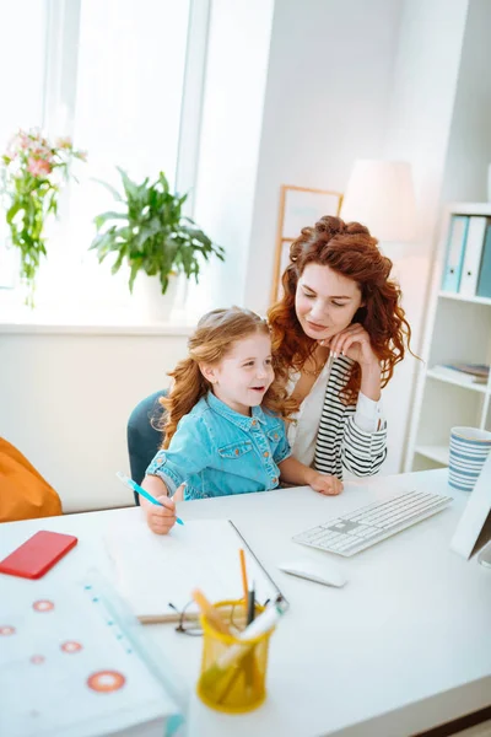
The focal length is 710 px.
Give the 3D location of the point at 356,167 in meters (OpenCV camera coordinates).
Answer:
(0.44, -0.80, 2.84)

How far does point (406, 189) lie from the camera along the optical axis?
280 cm

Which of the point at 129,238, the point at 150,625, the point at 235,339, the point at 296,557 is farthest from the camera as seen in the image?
the point at 129,238

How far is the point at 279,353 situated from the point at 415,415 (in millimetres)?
1388

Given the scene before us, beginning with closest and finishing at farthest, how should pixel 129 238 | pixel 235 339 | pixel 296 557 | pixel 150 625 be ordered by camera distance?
pixel 150 625
pixel 296 557
pixel 235 339
pixel 129 238

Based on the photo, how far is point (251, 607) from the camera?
2.74 feet

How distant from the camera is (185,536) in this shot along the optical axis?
1.18m

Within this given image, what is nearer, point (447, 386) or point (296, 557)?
point (296, 557)

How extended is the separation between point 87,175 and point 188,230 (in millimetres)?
550

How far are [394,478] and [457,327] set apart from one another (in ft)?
4.88

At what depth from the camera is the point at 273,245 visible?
9.75 feet

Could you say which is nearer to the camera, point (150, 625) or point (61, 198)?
point (150, 625)

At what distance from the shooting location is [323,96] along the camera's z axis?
9.70ft

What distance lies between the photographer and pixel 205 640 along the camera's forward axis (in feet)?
2.57

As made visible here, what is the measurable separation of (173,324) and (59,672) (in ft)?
7.23

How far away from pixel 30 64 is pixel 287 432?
1.94 metres

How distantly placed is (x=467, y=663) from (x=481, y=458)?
72 cm

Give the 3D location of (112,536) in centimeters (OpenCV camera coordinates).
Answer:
(-22, 27, 116)

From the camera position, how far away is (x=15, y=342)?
2.59m

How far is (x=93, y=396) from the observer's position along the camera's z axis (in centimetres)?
281

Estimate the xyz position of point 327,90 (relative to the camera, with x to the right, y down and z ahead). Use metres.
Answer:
(0.34, -1.15, 2.96)

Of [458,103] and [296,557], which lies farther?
[458,103]

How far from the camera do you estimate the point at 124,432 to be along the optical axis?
2.91 m
